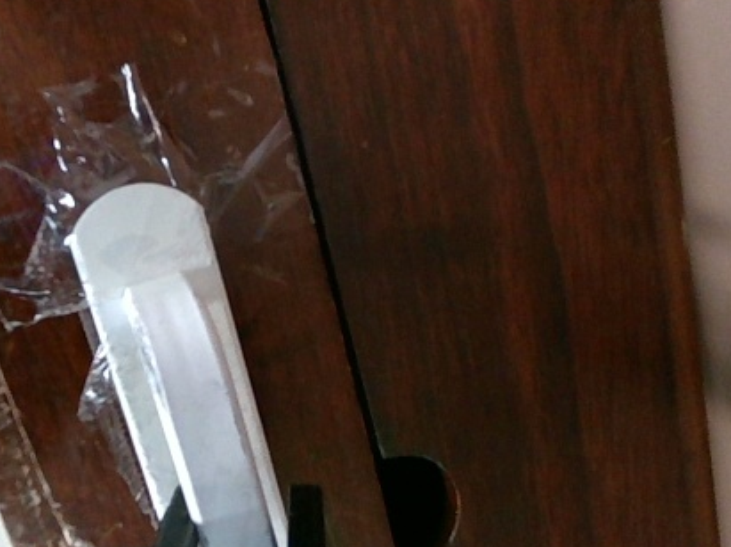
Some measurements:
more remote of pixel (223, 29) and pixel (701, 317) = pixel (701, 317)
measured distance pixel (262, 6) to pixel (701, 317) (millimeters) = 165
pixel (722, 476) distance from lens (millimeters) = 245
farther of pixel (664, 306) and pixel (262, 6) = pixel (664, 306)
